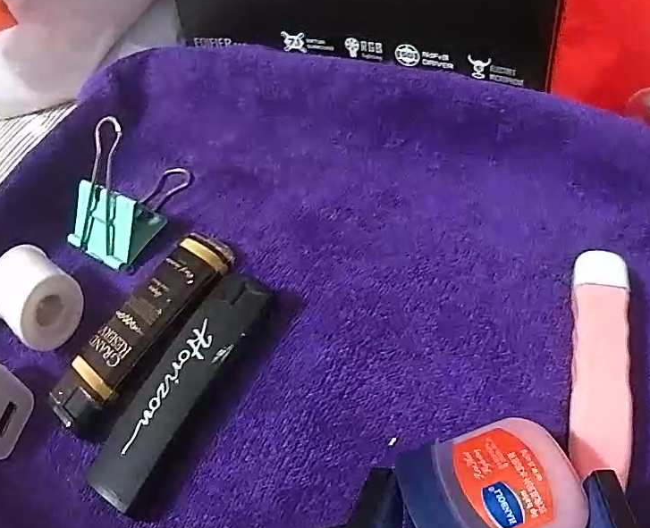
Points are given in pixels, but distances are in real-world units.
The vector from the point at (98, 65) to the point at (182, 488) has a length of 26.6 centimeters.
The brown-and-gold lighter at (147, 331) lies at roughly 16.8 centimeters from the camera.
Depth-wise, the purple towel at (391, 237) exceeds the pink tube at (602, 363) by 5.7 centimeters.
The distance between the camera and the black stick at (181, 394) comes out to 14.9 centimeters.
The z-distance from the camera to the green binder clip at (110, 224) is 20.1 centimeters.
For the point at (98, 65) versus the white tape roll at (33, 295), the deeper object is the point at (98, 65).
